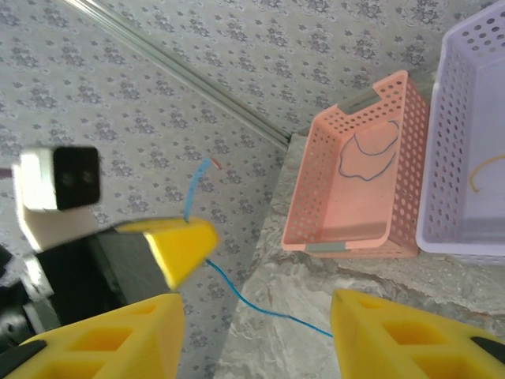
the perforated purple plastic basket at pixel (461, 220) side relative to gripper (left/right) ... right
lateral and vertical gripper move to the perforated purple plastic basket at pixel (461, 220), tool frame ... 26 cm right; 13 cm down
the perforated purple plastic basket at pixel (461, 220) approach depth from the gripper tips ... 26 cm
